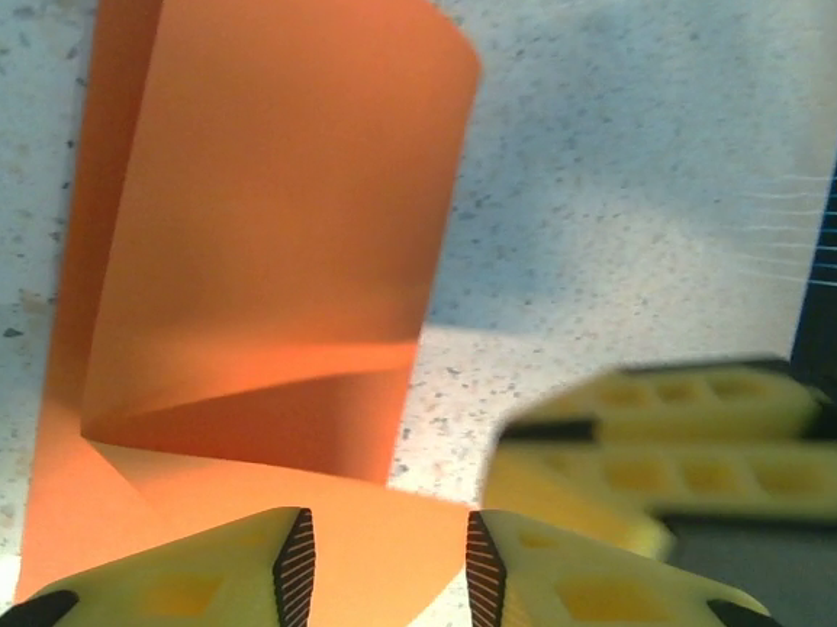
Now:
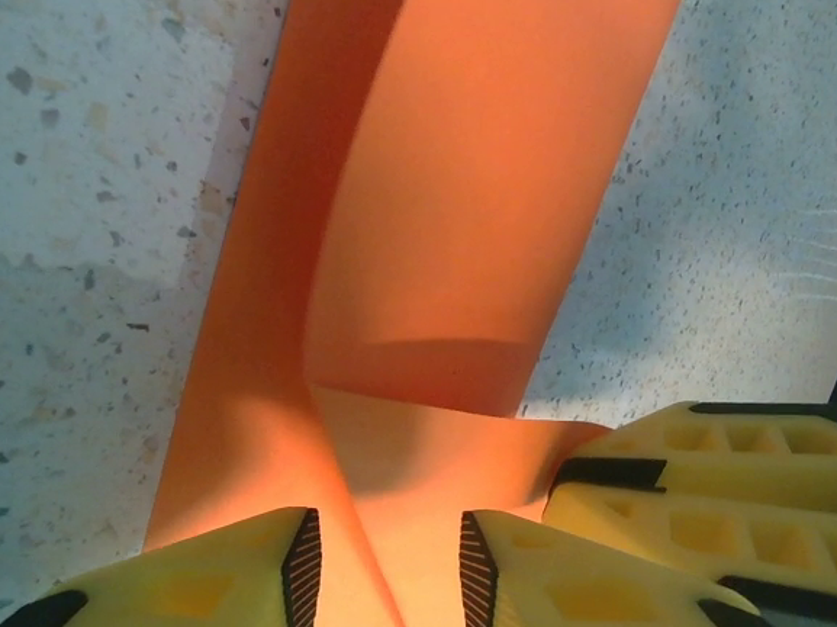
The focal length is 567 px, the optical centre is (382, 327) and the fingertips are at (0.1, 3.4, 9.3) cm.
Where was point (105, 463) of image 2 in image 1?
out of view
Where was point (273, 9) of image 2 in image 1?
[65, 142]
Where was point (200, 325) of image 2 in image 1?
[40, 407]
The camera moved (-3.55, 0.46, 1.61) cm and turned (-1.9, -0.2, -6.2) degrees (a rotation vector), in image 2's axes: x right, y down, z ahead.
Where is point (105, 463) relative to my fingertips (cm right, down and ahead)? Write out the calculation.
Same point in image 1: out of view, so can't triangulate
Depth: about 8.3 cm
Right of the camera = (x - centre x) * depth / focal length = (105 - 382) * 8.3 / 567 = -4.1 cm
Down from the camera = (y - centre y) * depth / focal length = (463 - 327) * 8.3 / 567 = 2.0 cm
From the fingertips = (right, down, depth) - fingertips = (-4.1, 2.0, 8.3) - (0.1, 3.4, 9.3) = (-4.2, -1.4, -1.0) cm
Between the fingers? maybe
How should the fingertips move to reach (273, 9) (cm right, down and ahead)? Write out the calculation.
Same point in image 1: (65, 142)
Lens distortion: small
Corrected for the turn = (65, 142) rotated by (1.9, 0.2, 6.2) degrees = (87, 88)
Parallax in x = 87 - 273 = -186 px
Pixels from centre = 87 - 382 = -295 px
Depth = (focal length * move right - pixels from centre * move ahead) / parallax = (567 * (-3.55) - (-295) * 1.61) / (-186) = (-2012.85 - (-474.95)) / (-186) = -1537.9 / (-186) = 8.3 cm
Right of the camera = (x - centre x) * depth / focal length = (273 - 382) * 8.3 / 567 = -1.6 cm
Down from the camera = (y - centre y) * depth / focal length = (9 - 327) * 8.3 / 567 = -4.7 cm
From the fingertips = (right, down, depth) - fingertips = (-1.6, -4.7, 8.3) - (0.1, 3.4, 9.3) = (-1.7, -8.1, -1.0) cm
Between the fingers? no
